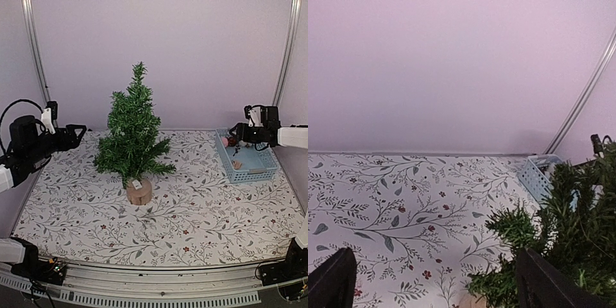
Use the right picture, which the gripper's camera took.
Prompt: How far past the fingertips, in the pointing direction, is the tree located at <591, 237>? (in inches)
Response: 2.0

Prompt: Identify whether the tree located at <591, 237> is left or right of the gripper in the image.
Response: right

